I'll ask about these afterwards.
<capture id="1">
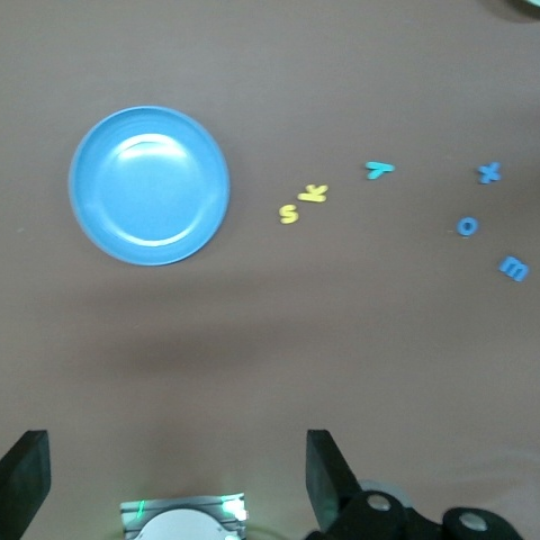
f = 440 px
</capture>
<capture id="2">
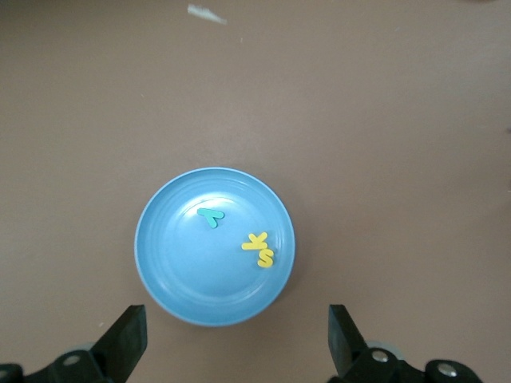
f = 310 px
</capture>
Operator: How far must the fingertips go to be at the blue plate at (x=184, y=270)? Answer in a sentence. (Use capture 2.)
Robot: The gap between the jaw tips and the blue plate at (x=184, y=270) is about 251 mm.
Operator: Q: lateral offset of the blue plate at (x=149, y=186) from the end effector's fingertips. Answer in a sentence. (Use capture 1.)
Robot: In the left-right direction, the blue plate at (x=149, y=186) is displaced from the claw by 66 mm left.
